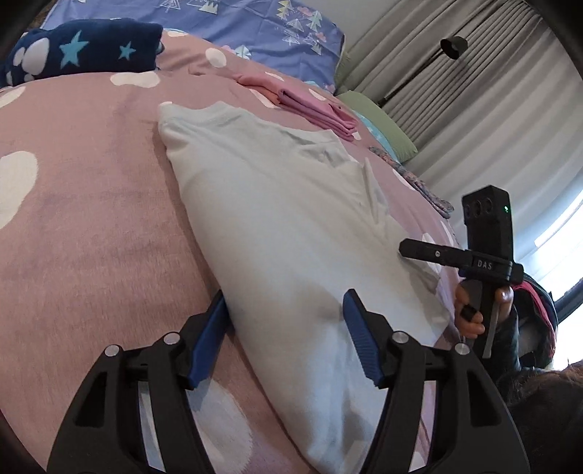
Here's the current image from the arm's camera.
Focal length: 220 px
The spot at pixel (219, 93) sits 0.22 m from the camera.
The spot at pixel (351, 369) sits 0.11 m from the camera.
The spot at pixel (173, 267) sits 0.10 m from the camera.
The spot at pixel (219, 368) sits 0.08 m from the camera.
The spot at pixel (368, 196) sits 0.24 m from the camera.
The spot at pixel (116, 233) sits 0.09 m from the camera.
